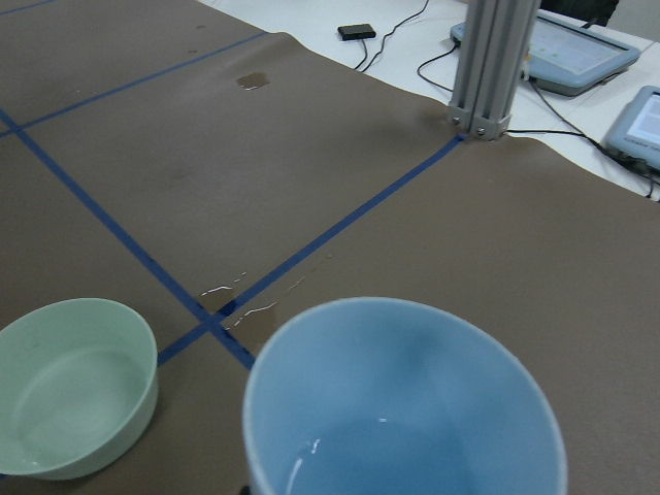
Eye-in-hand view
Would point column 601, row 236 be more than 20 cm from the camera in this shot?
yes
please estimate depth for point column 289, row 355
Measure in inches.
6.5 in
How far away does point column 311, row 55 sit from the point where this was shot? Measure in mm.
713 mm
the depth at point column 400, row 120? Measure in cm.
58.1 cm
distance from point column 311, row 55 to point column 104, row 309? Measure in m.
0.519 m
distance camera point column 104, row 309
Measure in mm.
337 mm
